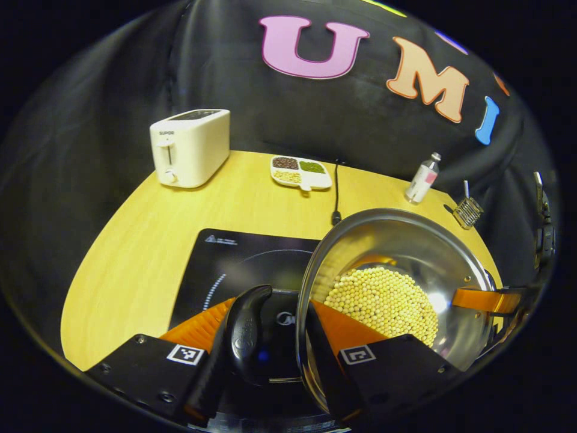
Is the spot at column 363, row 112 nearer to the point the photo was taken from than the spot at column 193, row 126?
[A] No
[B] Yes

[A]

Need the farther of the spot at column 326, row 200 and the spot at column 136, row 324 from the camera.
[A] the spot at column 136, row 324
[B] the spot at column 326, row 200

[B]

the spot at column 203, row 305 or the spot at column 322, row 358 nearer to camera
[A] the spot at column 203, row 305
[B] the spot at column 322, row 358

[B]

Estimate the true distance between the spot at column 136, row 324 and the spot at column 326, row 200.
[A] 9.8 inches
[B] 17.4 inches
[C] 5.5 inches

[B]

